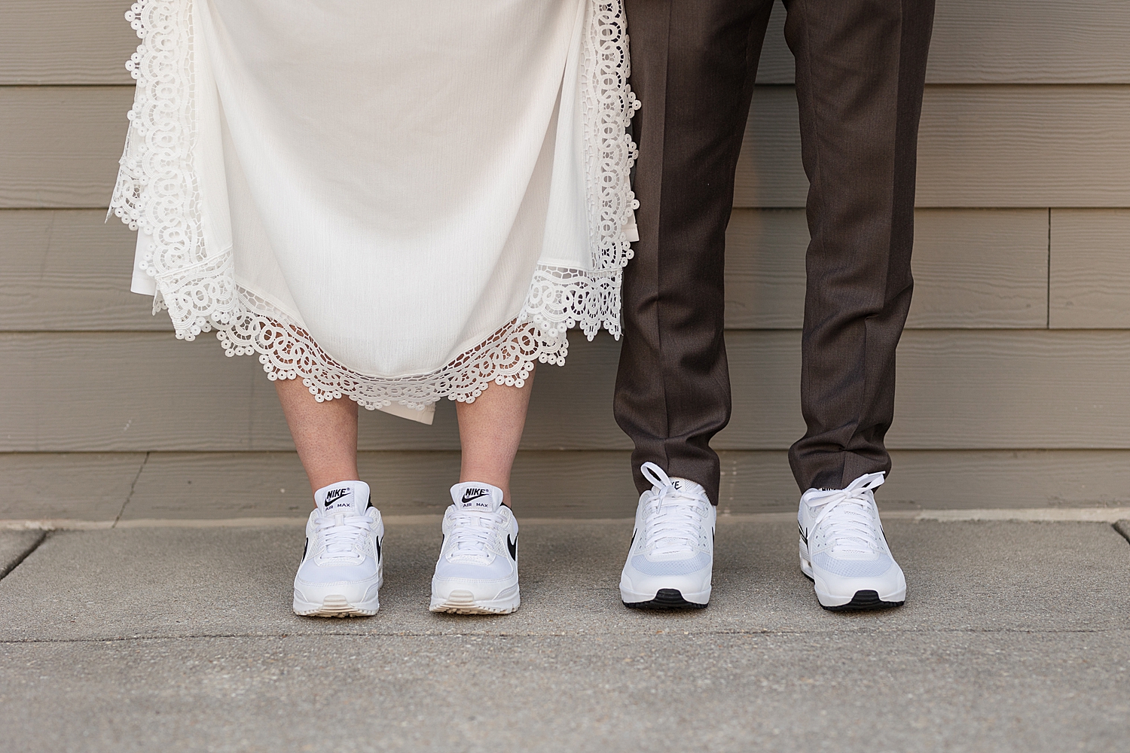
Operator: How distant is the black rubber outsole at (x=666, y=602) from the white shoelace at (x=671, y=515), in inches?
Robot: 4.7 in
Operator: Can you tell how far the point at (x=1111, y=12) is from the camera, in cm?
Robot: 223.2 cm
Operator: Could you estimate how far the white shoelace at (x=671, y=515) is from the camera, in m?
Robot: 1.959 m
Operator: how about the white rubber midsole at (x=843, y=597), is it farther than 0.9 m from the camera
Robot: Yes
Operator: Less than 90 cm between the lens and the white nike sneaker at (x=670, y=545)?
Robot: No
